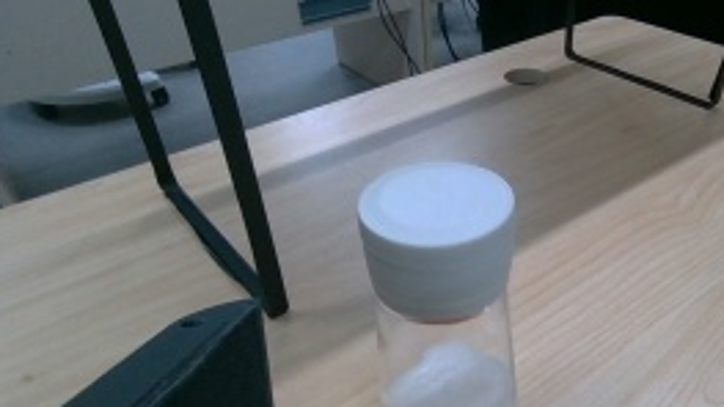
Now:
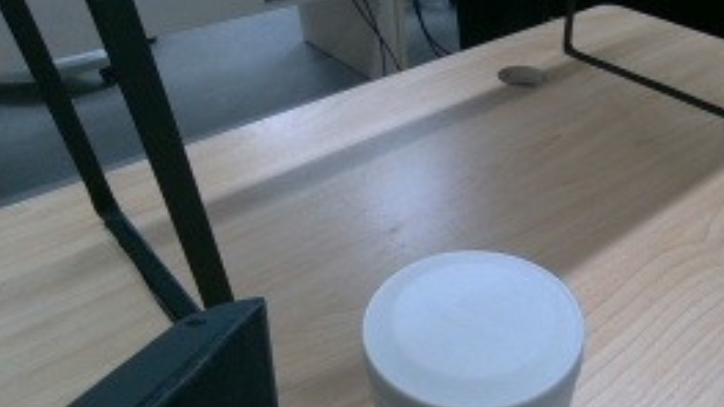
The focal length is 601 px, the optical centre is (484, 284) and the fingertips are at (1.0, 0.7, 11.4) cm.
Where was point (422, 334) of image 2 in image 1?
[401, 205]
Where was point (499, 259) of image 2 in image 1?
[462, 166]
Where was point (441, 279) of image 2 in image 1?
[417, 177]
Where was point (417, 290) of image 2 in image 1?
[398, 182]
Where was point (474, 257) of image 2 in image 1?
[442, 165]
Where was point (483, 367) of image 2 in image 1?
[436, 222]
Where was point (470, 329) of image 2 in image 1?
[430, 203]
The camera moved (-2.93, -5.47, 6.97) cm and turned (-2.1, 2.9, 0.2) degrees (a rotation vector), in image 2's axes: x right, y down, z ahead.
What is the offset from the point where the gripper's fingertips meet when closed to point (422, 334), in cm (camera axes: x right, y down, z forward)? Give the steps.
Same point in image 1: (401, 205)
Lens distortion: small
Without the rotation = (401, 205) rotated by (2.1, -2.9, -0.2) degrees = (369, 182)
Disparity in y = 182 - 334 = -152 px
Pixels from centre = 182 - 284 = -102 px
Depth = (focal length * move down - pixels from centre * move ahead) / disparity = (601 * (-5.47) - (-102) * 6.97) / (-152) = (-3287.47 - (-710.94)) / (-152) = -2576.53 / (-152) = 17.0 cm
Right of the camera = (x - centre x) * depth / focal length = (422 - 484) * 17.0 / 601 = -1.8 cm
Down from the camera = (y - centre y) * depth / focal length = (334 - 284) * 17.0 / 601 = 1.4 cm
From the fingertips = (right, down, depth) - fingertips = (-1.8, 1.4, 17.0) - (1.0, 0.7, 11.4) = (-2.8, 0.7, 5.6) cm
Is that point where the fingertips would close? no
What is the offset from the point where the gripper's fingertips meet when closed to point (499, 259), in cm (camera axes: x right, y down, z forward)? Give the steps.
Same point in image 1: (462, 166)
Lens distortion: small
Without the rotation = (462, 166) rotated by (2.1, -2.9, -0.2) degrees = (431, 143)
Disparity in y = 143 - 259 = -116 px
Pixels from centre = 143 - 284 = -141 px
Depth = (focal length * move down - pixels from centre * move ahead) / disparity = (601 * (-5.47) - (-141) * 6.97) / (-116) = (-3287.47 - (-982.77)) / (-116) = -2304.7 / (-116) = 19.9 cm
Right of the camera = (x - centre x) * depth / focal length = (499 - 484) * 19.9 / 601 = 0.5 cm
Down from the camera = (y - centre y) * depth / focal length = (259 - 284) * 19.9 / 601 = -0.8 cm
From the fingertips = (right, down, depth) - fingertips = (0.5, -0.8, 19.9) - (1.0, 0.7, 11.4) = (-0.5, -1.5, 8.5) cm
Is that point where the fingertips would close? no
